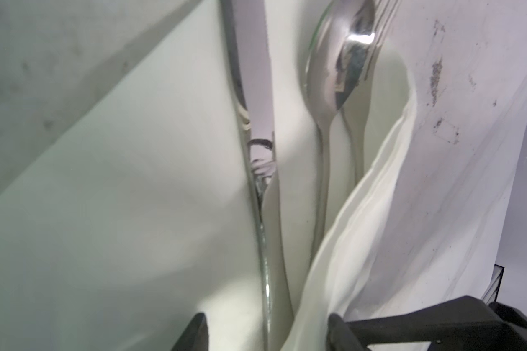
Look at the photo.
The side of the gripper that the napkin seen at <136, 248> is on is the left.
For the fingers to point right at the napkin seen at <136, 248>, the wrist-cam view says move up.
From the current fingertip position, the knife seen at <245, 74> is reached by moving 7 mm to the left, 72 mm up and 34 mm forward.
